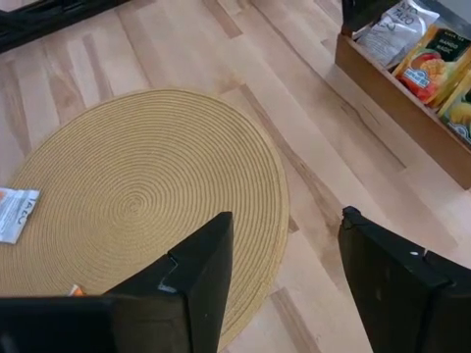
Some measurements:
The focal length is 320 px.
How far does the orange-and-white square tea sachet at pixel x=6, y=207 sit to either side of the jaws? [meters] left by 0.325
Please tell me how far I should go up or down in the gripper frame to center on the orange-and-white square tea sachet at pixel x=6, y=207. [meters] down by 0.119
